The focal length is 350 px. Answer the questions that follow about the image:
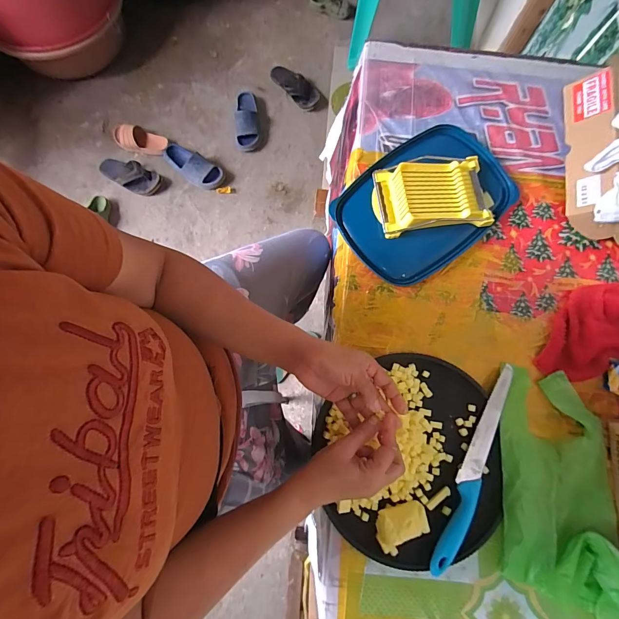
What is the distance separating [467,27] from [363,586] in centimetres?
188.0

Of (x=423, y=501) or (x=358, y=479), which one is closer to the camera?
(x=358, y=479)

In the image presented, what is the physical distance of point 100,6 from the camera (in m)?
1.25

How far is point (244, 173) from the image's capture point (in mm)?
1426

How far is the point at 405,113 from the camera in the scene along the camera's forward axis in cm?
65.5

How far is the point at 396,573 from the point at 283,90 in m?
1.68

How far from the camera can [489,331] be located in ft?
1.90

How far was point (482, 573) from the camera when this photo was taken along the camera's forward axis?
1.624 ft

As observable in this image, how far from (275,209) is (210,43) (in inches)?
33.67

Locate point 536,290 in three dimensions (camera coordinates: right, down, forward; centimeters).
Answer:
(39.2, -3.3, 59.6)

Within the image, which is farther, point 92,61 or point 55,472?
point 92,61

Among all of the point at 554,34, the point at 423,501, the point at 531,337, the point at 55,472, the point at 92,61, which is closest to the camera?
the point at 55,472

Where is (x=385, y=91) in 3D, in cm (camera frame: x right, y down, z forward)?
(14.6, -41.8, 66.3)

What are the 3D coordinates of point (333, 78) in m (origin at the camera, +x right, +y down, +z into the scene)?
(0.107, -1.040, 1.558)

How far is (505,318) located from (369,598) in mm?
475

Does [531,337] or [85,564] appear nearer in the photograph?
[85,564]

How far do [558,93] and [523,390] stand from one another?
1.897 feet

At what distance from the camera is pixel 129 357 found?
0.26m

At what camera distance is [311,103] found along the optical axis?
59.12 inches

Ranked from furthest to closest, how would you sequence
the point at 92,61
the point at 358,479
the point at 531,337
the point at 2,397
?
the point at 92,61, the point at 531,337, the point at 358,479, the point at 2,397

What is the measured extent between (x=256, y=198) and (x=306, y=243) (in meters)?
0.85

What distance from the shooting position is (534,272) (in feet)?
1.97

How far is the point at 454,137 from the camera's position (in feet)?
2.08
